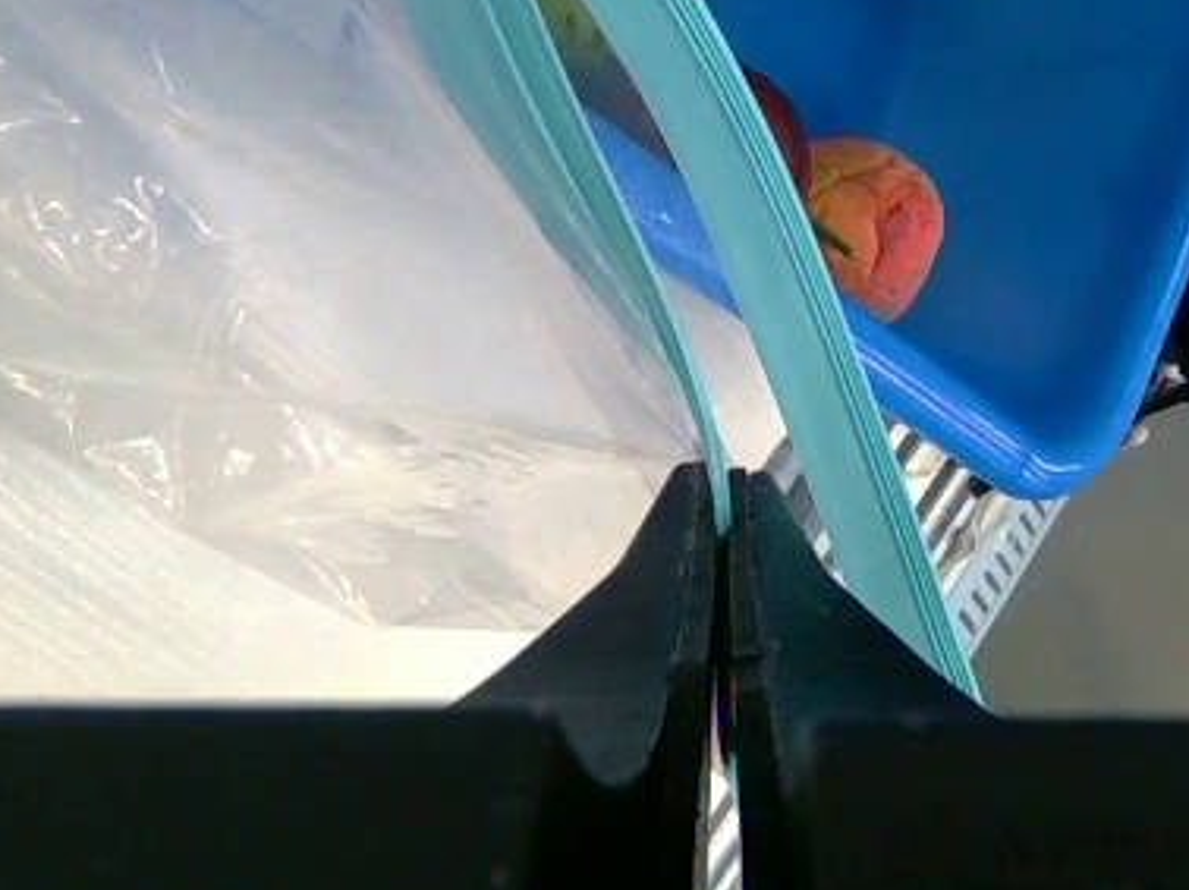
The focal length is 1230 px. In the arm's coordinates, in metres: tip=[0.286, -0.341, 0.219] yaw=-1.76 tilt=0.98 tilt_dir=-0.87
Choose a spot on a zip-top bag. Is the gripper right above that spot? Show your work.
Zip-top bag: at (117, 199)
Going straight down, the gripper lands at: (168, 307)
Offset right in the picture ≈ -0.009 m
Offset up in the picture ≈ 0.026 m
Picture right, in the arm's axes = (cos(yaw), sin(yaw)) = (cos(-1.76), sin(-1.76)) = (-0.188, -0.982)
Picture up, in the arm's axes = (-sin(yaw), cos(yaw)) = (0.982, -0.188)
Move = offset right × picture right + offset up × picture up = -0.009 × (-0.188, -0.982) + 0.026 × (0.982, -0.188) = (0.027, 0.004) m
New position = tip + move = (0.286, -0.341) + (0.027, 0.004) = (0.313, -0.337) m
Length of the move = √(0.027² + 0.004²) = 0.027 m
Lined up (within 0.02 m)? 0.027 ≥ 0.02, so no
